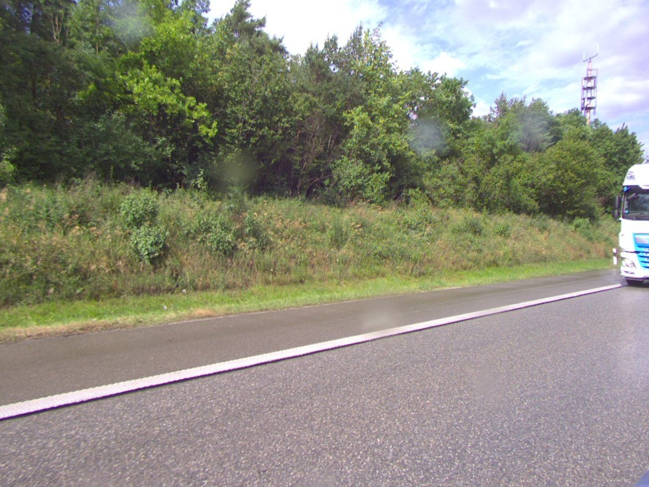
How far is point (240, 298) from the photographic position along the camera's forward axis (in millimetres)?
12023

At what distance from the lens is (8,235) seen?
9.68m

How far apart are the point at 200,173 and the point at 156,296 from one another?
25.4 feet

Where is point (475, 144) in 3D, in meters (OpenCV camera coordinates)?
(13.05, -8.32, 42.19)

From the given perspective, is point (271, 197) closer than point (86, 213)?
No

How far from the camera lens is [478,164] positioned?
1491 inches

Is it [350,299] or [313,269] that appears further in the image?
[313,269]

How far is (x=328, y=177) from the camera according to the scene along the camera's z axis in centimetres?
2662

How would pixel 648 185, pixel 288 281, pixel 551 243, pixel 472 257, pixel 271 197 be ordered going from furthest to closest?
1. pixel 551 243
2. pixel 472 257
3. pixel 271 197
4. pixel 648 185
5. pixel 288 281

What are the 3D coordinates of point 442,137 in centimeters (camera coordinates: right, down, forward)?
(918, -800, 3771)

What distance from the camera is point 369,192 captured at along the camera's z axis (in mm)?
23959

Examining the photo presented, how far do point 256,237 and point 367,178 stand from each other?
10.8m

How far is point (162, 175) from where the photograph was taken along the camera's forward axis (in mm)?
18434

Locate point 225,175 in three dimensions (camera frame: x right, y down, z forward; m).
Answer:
(-3.94, -2.61, 18.41)

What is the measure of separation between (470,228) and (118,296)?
2018 centimetres

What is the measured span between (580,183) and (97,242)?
38.3 metres

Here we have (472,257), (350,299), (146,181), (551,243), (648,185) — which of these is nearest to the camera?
(350,299)

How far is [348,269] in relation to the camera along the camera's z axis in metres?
16.4

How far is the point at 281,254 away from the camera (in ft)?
48.4

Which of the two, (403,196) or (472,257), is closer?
(472,257)

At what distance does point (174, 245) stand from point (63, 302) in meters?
3.65

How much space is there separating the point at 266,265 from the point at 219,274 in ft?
6.00

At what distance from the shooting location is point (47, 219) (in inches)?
437
